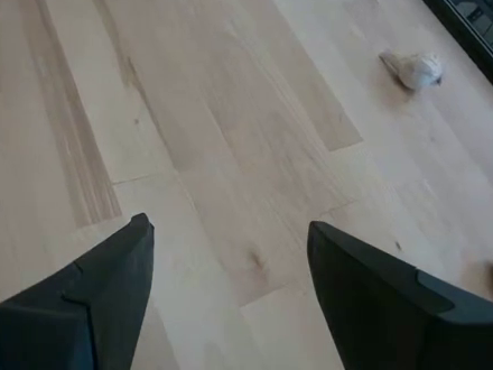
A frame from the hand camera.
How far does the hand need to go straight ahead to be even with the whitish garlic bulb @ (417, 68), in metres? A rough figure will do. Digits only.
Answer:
0.30
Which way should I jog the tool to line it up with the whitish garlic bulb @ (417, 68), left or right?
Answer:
right
